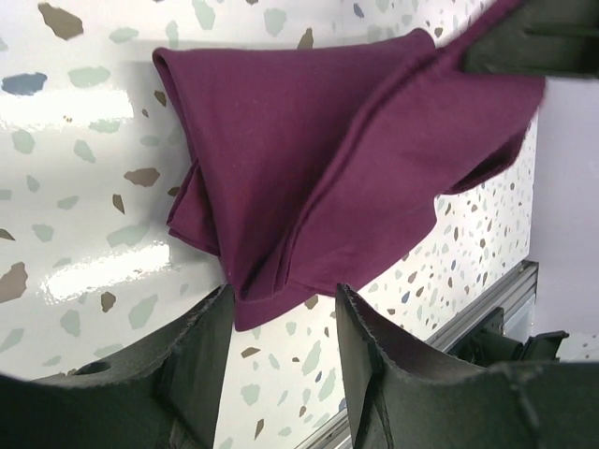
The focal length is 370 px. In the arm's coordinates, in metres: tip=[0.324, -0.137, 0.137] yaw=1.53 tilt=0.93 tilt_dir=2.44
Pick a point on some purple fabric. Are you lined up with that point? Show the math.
Purple fabric: pixel (325, 150)
Spot straight below the gripper: (169, 241)
Error right in the picture ≈ 0.098 m
Error up in the picture ≈ 0.062 m
Picture right, in the arm's axes = (cos(yaw), sin(yaw)) = (cos(1.53), sin(1.53)) = (0.041, 0.999)
Picture up, in the arm's axes = (-sin(yaw), cos(yaw)) = (-0.999, 0.041)
Move = error right · picture right + error up · picture up = 0.098 · (0.041, 0.999) + 0.062 · (-0.999, 0.041) = (-0.058, 0.100) m
Goal = tip + move = (0.324, -0.137) + (-0.058, 0.100) = (0.266, -0.037) m
Length of the move = √((-0.058)² + 0.100²) = 0.116 m
Lined up (within 0.02 m)? 0.116 ≥ 0.02, so no
